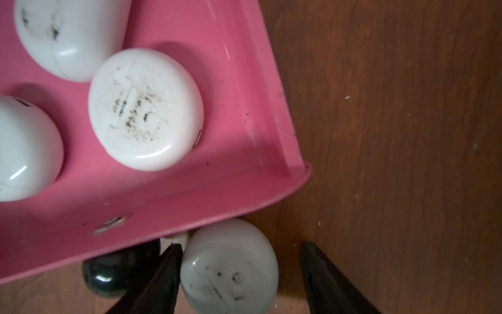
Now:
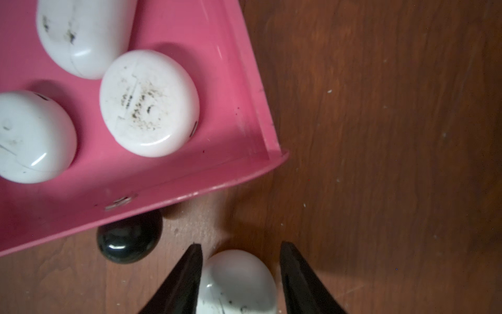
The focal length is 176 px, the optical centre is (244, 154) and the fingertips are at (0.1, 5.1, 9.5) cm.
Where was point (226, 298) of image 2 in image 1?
out of view
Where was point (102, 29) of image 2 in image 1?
[90, 23]
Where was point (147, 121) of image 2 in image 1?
[143, 130]
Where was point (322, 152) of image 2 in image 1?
[339, 164]
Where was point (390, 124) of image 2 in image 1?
[415, 134]
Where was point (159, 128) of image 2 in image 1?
[157, 138]
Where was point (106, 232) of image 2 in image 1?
[94, 261]
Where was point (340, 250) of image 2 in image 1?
[359, 275]
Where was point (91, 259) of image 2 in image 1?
[78, 284]
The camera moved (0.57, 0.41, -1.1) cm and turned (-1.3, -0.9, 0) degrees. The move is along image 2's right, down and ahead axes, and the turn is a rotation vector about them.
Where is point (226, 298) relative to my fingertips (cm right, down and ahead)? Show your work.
In image 1: out of view, so can't triangulate
Estimated depth ≈ 8.5 cm
Right of the camera ≈ -0.9 cm
Down from the camera ≈ 6.5 cm
From the fingertips = (right, down, depth) − fingertips = (-0.9, 6.5, 8.5) − (0.1, 5.1, 9.5) = (-1.0, 1.4, -1.0) cm
If I closed now, would that point be between the fingertips? yes
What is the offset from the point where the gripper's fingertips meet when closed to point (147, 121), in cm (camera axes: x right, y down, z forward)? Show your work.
In image 1: (143, 130)
Lens distortion: small
Without the rotation = (143, 130) rotated by (1.3, 0.9, 0) degrees = (146, 126)
Shift in y = 126 − 121 = 5 px, too small to triangulate
Estimated depth ≈ 8.3 cm
Right of the camera = (x − centre x) × depth ÷ focal length = (147 − 244) × 8.3 ÷ 176 = -4.6 cm
Down from the camera = (y − centre y) × depth ÷ focal length = (121 − 154) × 8.3 ÷ 176 = -1.6 cm
From the fingertips = (right, down, depth) − fingertips = (-4.6, -1.6, 8.3) − (0.1, 5.1, 9.5) = (-4.7, -6.7, -1.2) cm
If I closed now, would that point be between the fingertips? no
